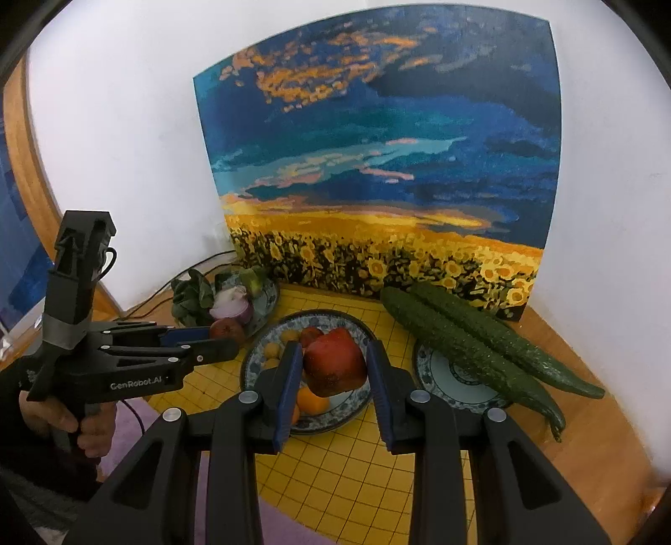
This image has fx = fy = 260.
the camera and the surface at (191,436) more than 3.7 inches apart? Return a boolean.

false

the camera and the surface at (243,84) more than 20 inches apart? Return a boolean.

false

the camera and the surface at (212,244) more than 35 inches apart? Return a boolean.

false

